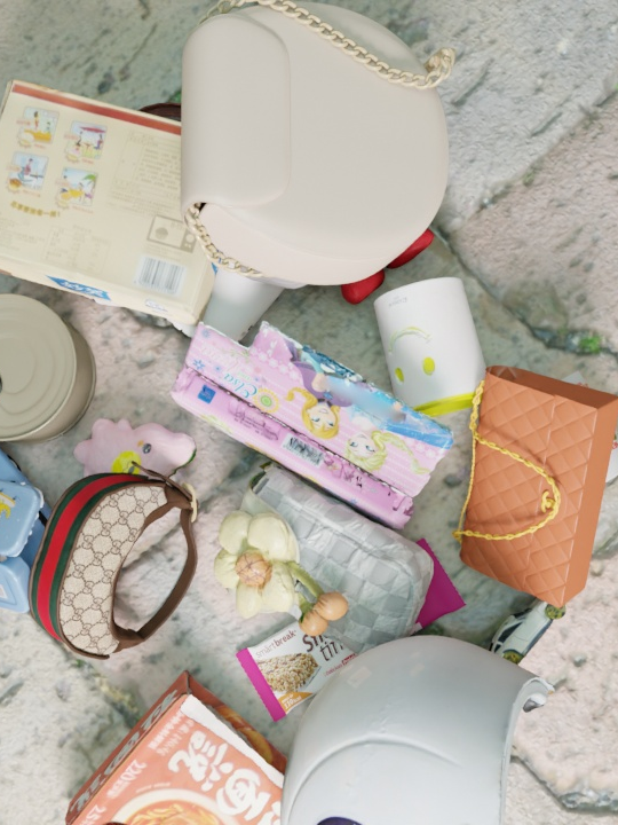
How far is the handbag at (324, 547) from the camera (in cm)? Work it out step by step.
Edge pixels: (235, 510), (419, 612)
Physical size ≈ 17.2 cm
Apparent size = sqrt((419 - 235)^2 + (612 - 510)^2) = 210 px
Focal length ≈ 1050 px
Distance = focal length * physical size / apparent size = 1050 * 17.2 / 210 = 86.0 cm
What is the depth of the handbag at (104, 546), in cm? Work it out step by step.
Edge pixels: (105, 472), (105, 659)
Physical size ≈ 15.8 cm
Apparent size = 659 - 472 = 187 px
Distance = focal length * physical size / apparent size = 1050 * 15.8 / 187 = 88.7 cm
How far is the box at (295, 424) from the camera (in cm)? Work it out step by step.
Edge pixels: (190, 345), (427, 481)
Physical size ≈ 22.7 cm
Apparent size = sqrt((427 - 190)^2 + (481 - 345)^2) = 273 px
Distance = focal length * physical size / apparent size = 1050 * 22.7 / 273 = 87.3 cm
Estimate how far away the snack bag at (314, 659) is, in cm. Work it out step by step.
Edge pixels: (254, 688), (445, 572)
Physical size ≈ 19.5 cm
Apparent size = sqrt((445 - 254)^2 + (688 - 572)^2) = 223 px
Distance = focal length * physical size / apparent size = 1050 * 19.5 / 223 = 91.8 cm
